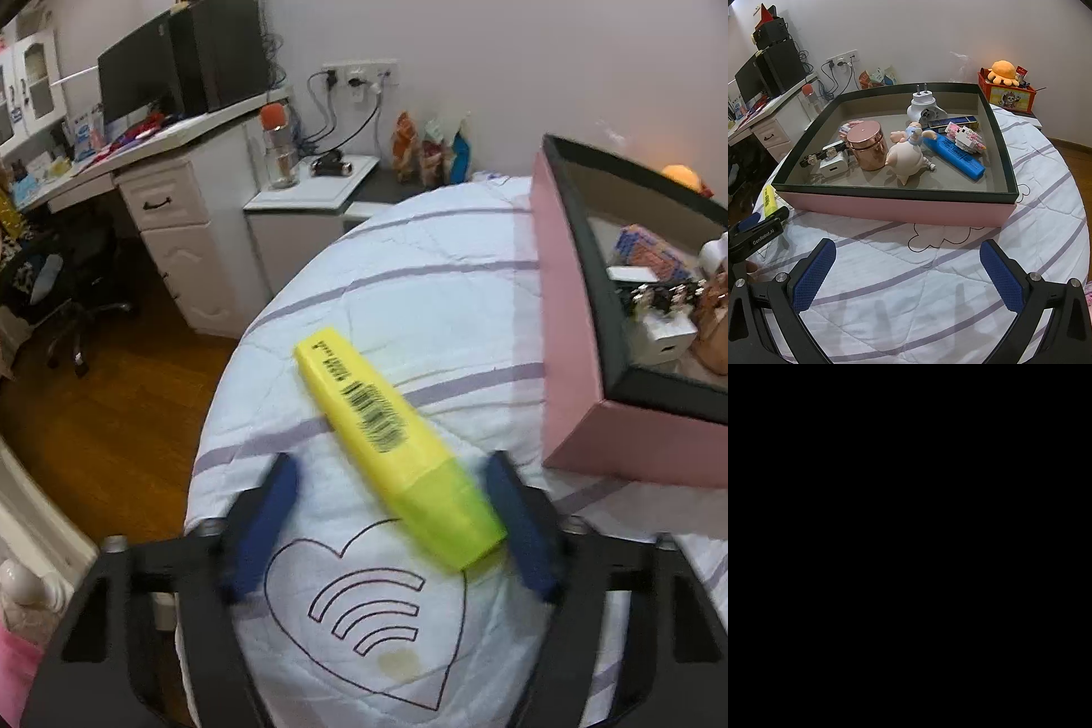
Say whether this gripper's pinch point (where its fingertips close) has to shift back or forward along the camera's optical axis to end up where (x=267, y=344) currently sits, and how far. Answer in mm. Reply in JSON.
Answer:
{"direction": "forward", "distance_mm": 25}

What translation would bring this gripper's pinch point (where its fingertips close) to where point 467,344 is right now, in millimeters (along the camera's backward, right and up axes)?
(-13, 35, 45)

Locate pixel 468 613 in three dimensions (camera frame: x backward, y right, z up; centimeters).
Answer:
(-8.0, 3.0, -7.5)

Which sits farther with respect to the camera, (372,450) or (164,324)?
(164,324)

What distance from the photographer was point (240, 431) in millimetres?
127

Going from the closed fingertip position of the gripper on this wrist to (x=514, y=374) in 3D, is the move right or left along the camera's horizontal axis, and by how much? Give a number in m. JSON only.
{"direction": "right", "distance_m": 0.052}

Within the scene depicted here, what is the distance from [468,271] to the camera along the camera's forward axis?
17.4 centimetres

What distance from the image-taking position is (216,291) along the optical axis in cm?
98.4

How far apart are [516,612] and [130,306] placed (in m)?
1.657

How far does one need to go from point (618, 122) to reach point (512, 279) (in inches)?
41.73

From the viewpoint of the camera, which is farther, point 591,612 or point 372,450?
point 372,450

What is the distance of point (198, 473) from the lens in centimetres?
12.0

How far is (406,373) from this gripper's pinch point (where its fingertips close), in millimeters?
35

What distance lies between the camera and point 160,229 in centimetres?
80.4

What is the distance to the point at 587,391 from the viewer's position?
0.278 ft

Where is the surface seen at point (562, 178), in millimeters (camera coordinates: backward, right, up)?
(-143, 104, 101)

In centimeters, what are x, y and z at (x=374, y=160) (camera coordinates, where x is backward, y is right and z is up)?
(-100.4, 2.4, 67.6)

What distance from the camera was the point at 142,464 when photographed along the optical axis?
89.4 centimetres

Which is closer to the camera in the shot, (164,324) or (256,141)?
(256,141)

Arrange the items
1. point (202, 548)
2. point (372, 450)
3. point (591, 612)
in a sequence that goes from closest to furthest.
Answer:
point (591, 612)
point (202, 548)
point (372, 450)

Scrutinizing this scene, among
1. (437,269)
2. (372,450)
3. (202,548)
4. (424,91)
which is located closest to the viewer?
(202,548)

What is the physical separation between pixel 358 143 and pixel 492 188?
0.972 meters

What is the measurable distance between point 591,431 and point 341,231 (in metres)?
0.884

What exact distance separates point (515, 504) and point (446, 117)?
3.677 feet

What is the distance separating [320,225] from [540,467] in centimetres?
88.6

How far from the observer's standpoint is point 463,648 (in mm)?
73

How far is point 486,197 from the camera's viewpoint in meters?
0.232
